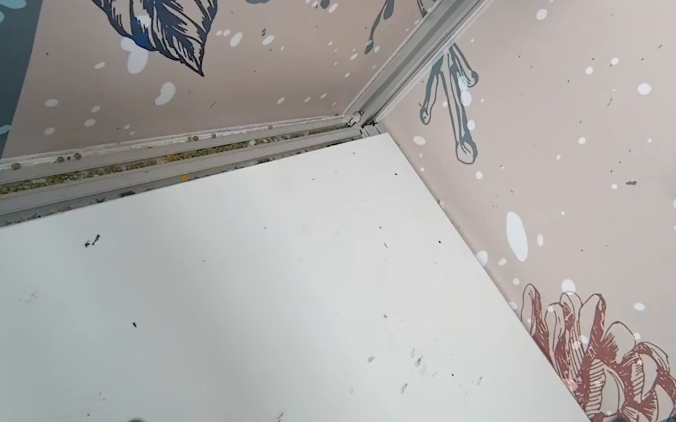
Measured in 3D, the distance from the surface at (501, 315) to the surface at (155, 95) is 46 centimeters.
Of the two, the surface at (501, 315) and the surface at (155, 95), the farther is the surface at (501, 315).
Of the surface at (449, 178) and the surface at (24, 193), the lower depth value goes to the surface at (24, 193).
